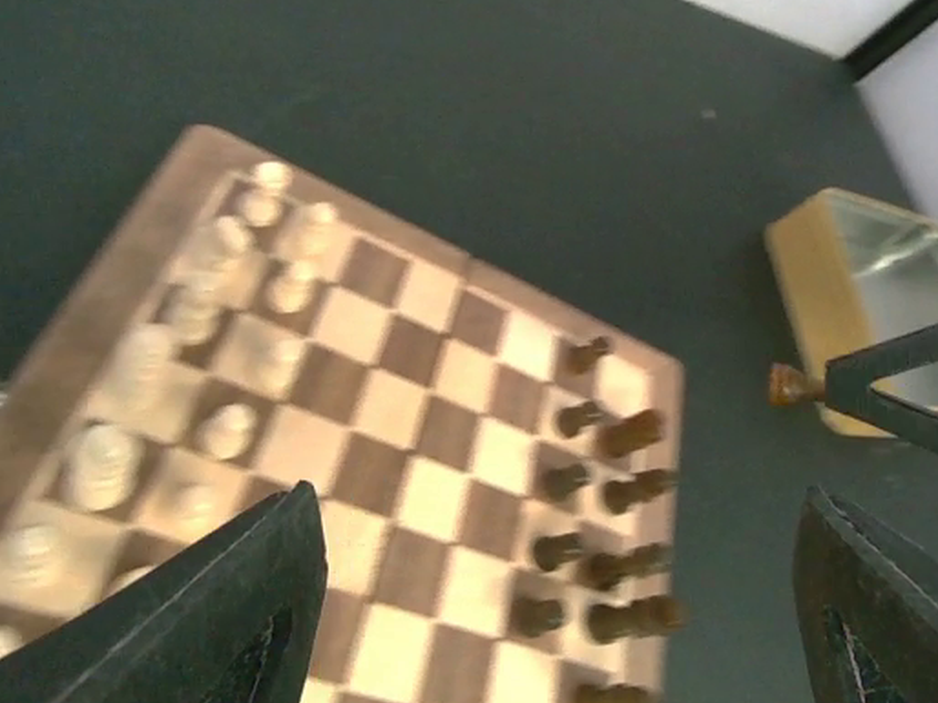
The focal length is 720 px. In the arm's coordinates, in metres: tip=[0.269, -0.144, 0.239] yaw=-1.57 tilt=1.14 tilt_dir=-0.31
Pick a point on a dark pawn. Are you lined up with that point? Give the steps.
Dark pawn: pixel (561, 550)
Going straight down, the gripper lands at: (216, 680)
Error right in the image ~ 0.117 m
Error up in the image ~ 0.053 m
Image right, in the arm's axes = (cos(yaw), sin(yaw)) = (cos(-1.57), sin(-1.57)) = (0.001, -1.000)
Image up, in the arm's axes = (-sin(yaw), cos(yaw)) = (1.000, 0.001)
Move = error right * image right + error up * image up = 0.117 * (0.001, -1.000) + 0.053 * (1.000, 0.001) = (0.053, -0.117) m
New position = tip + move = (0.269, -0.144) + (0.053, -0.117) = (0.322, -0.261) m
Distance to move = sqrt(0.053**2 + (-0.117)**2) = 0.128 m
Lined up (within 0.02 m)? 0.128 >= 0.02, so no
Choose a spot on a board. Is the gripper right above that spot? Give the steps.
Board: pixel (415, 417)
Going straight down, the gripper lands at: (216, 680)
Error right in the image ~ 0.052 m
Error up in the image ~ 0.105 m
Image right, in the arm's axes = (cos(yaw), sin(yaw)) = (cos(-1.57), sin(-1.57)) = (0.001, -1.000)
Image up, in the arm's axes = (-sin(yaw), cos(yaw)) = (1.000, 0.001)
Move = error right * image right + error up * image up = 0.052 * (0.001, -1.000) + 0.105 * (1.000, 0.001) = (0.105, -0.052) m
New position = tip + move = (0.269, -0.144) + (0.105, -0.052) = (0.374, -0.196) m
Distance to move = sqrt(0.105**2 + (-0.052)**2) = 0.117 m
Lined up (within 0.02 m)? 0.117 >= 0.02, so no
